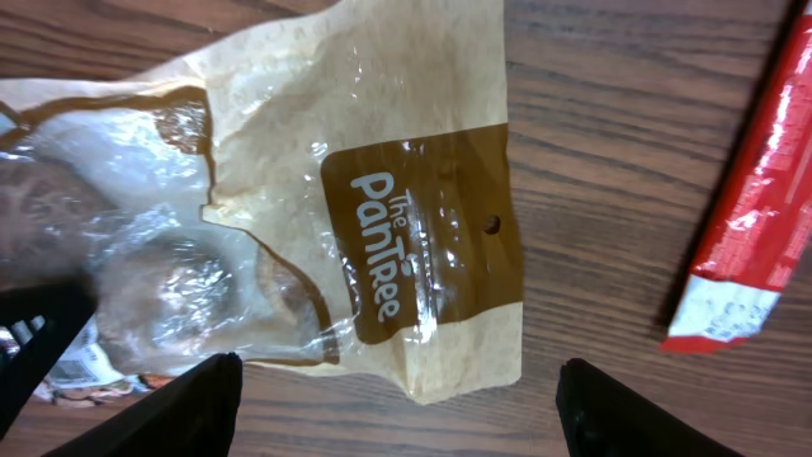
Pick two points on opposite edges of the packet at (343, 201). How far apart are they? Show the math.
Physical size ≈ 16.7 cm
Edges: (47, 201), (509, 201)
Size in the image = 509 - 47 = 462 px
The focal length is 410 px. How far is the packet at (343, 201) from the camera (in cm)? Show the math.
Distance from the camera = focal length × physical size / size in the image = 410 × 16.7 / 462 = 14.8 cm
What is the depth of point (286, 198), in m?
0.142
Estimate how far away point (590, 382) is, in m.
0.080
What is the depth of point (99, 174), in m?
0.143
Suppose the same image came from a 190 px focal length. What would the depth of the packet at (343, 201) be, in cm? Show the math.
Distance from the camera = focal length × physical size / size in the image = 190 × 16.7 / 462 = 6.9 cm
